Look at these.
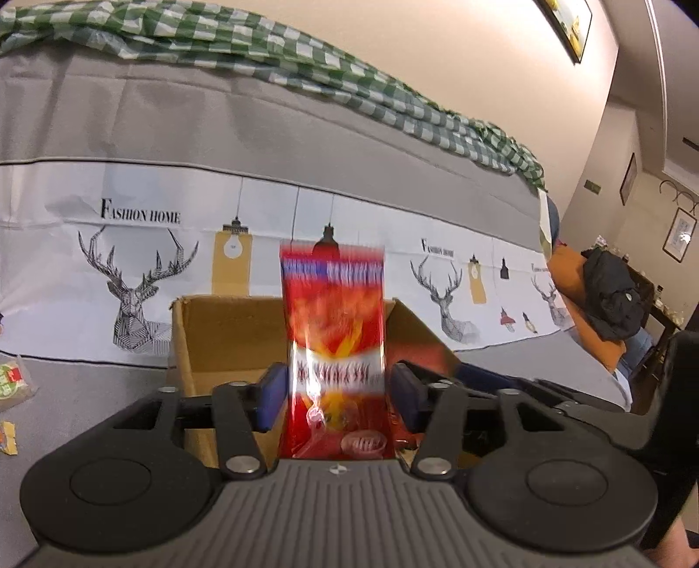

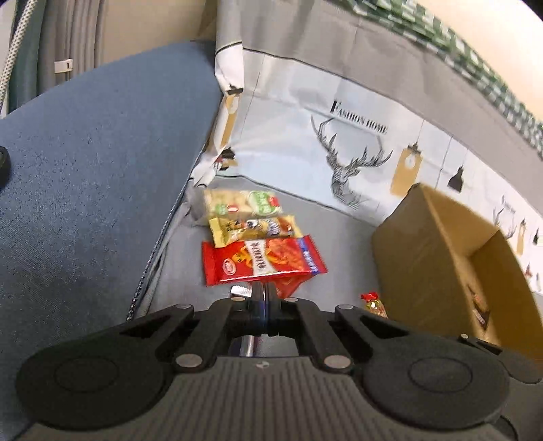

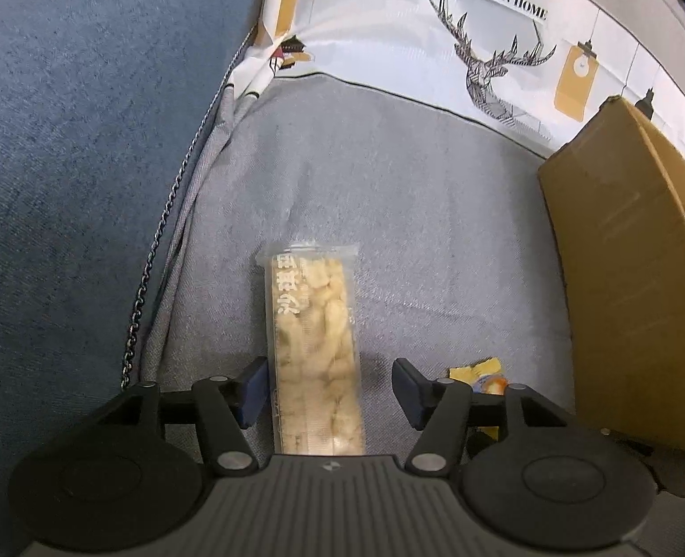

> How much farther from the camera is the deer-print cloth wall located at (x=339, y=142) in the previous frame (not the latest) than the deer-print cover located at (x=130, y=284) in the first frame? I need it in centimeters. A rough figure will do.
9 centimeters
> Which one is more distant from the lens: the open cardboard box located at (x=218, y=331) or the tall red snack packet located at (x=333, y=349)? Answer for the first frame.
the open cardboard box
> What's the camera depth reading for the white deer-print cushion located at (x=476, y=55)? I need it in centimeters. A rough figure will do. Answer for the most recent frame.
32 centimeters
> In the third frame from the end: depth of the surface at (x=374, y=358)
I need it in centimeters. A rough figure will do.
15 centimeters
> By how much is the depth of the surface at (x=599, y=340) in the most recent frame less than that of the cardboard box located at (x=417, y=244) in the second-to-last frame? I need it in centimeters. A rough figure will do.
9 centimeters
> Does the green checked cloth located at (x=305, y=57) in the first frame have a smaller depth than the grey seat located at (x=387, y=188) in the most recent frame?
no
